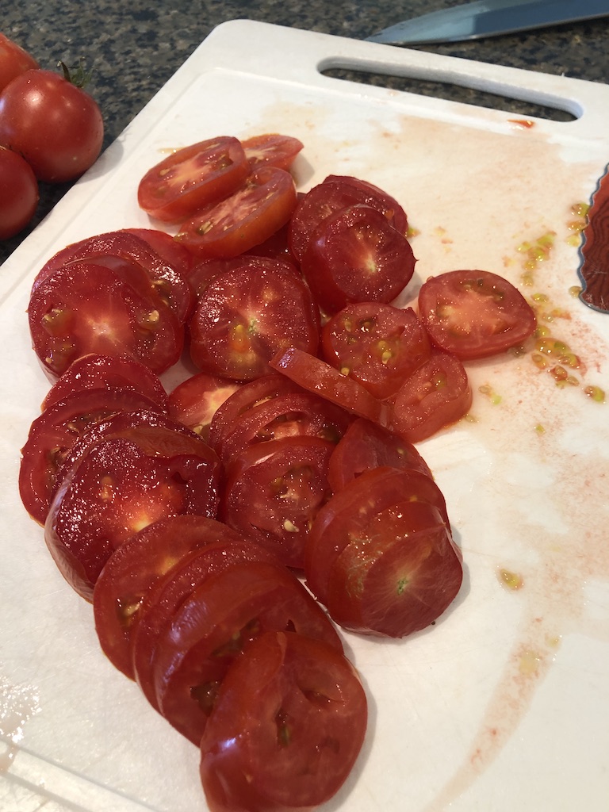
From the camera's viewpoint, the closer of the handle hole in cutting board and the sliced tomato @ <227, 635> is the sliced tomato.
End to end, the handle hole in cutting board spans about 0.118 meters.
The 3D distance between the sliced tomato @ <227, 635> and the handle hole in cutting board @ <451, 94> comes to 0.287 meters.
